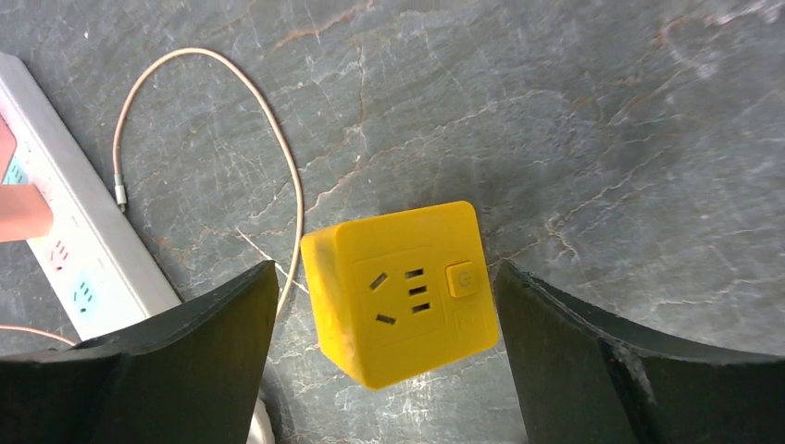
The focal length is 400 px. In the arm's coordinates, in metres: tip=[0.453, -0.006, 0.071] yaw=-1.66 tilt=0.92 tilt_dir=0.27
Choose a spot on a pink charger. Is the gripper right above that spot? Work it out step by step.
Pink charger: pixel (25, 213)
Going straight down, the gripper lands at: (386, 268)
Gap right in the picture ≈ -0.306 m
Gap up in the picture ≈ 0.017 m
Picture right, in the arm's axes = (cos(yaw), sin(yaw)) = (cos(-1.66), sin(-1.66)) = (-0.089, -0.996)
Picture up, in the arm's axes = (-sin(yaw), cos(yaw)) = (0.996, -0.089)
Move = gap right × picture right + gap up × picture up = -0.306 × (-0.089, -0.996) + 0.017 × (0.996, -0.089) = (0.044, 0.303) m
Goal = tip + move = (0.453, -0.006) + (0.044, 0.303) = (0.497, 0.297) m
Distance to move = √(0.044² + 0.303²) = 0.306 m
Lined up (within 0.02 m)? 0.306 ≥ 0.02, so no
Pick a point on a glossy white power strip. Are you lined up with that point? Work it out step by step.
Glossy white power strip: pixel (113, 289)
Going straight down, the gripper lands at: (386, 268)
Gap right in the picture ≈ -0.228 m
Gap up in the picture ≈ -0.035 m
Picture right, in the arm's axes = (cos(yaw), sin(yaw)) = (cos(-1.66), sin(-1.66)) = (-0.089, -0.996)
Picture up, in the arm's axes = (-sin(yaw), cos(yaw)) = (0.996, -0.089)
Move = gap right × picture right + gap up × picture up = -0.228 × (-0.089, -0.996) + (-0.035) × (0.996, -0.089) = (-0.015, 0.230) m
Goal = tip + move = (0.453, -0.006) + (-0.015, 0.230) = (0.438, 0.224) m
Distance to move = √((-0.015)² + 0.230²) = 0.230 m
Lined up (within 0.02 m)? 0.230 ≥ 0.02, so no
